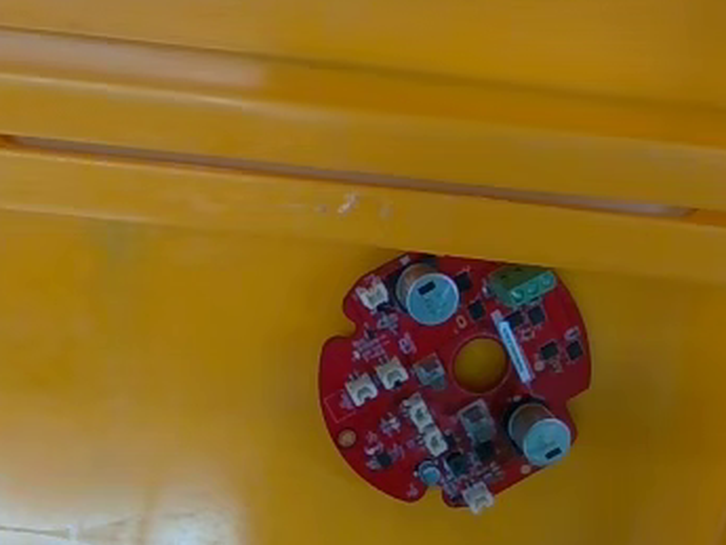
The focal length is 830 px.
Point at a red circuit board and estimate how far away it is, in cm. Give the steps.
Position in the image: (552, 339)
Opposite edges: (320, 364), (573, 396)
Span in pixels = √((573 - 320)² + (396 - 364)²) = 255 px
Actual span ≈ 8.7 cm
Distance from the camera = focal length · actual span / span in pixels = 830 · 8.7 / 255 = 28.3 cm
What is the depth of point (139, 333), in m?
0.27
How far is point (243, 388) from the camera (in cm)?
27.9
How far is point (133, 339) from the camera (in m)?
0.27
